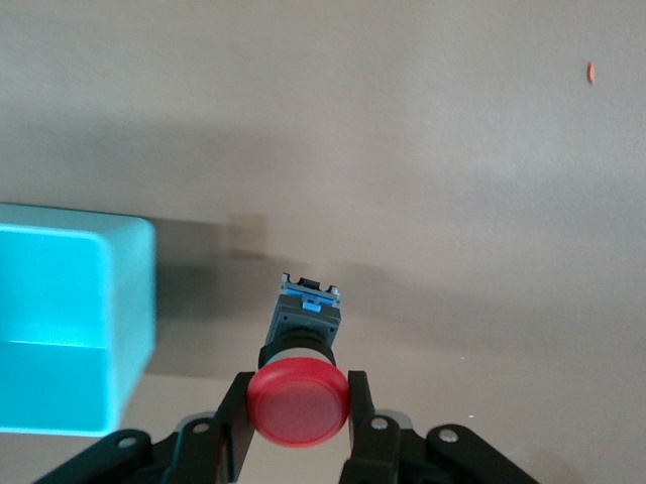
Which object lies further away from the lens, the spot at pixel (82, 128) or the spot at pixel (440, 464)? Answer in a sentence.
Checking the spot at pixel (82, 128) against the spot at pixel (440, 464), the farther from the camera turns out to be the spot at pixel (82, 128).
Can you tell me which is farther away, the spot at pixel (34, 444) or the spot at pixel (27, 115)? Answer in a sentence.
Between the spot at pixel (34, 444) and the spot at pixel (27, 115), the one lying at greater depth is the spot at pixel (34, 444).
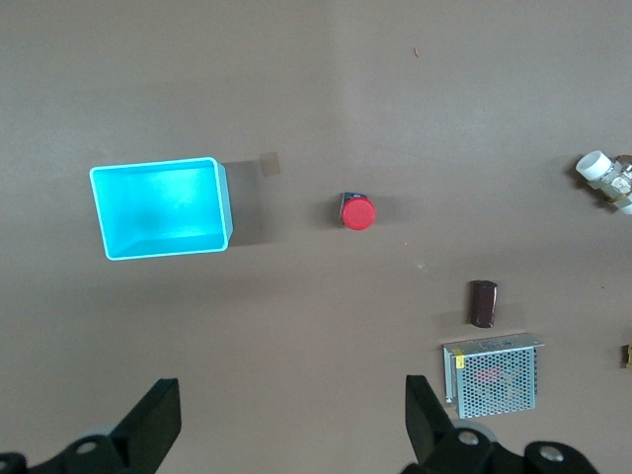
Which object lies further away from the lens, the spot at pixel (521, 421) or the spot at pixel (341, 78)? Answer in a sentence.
Checking the spot at pixel (521, 421) against the spot at pixel (341, 78), the farther from the camera turns out to be the spot at pixel (521, 421).
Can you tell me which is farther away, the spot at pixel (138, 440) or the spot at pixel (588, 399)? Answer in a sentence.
Between the spot at pixel (138, 440) and the spot at pixel (588, 399), the one lying at greater depth is the spot at pixel (588, 399).
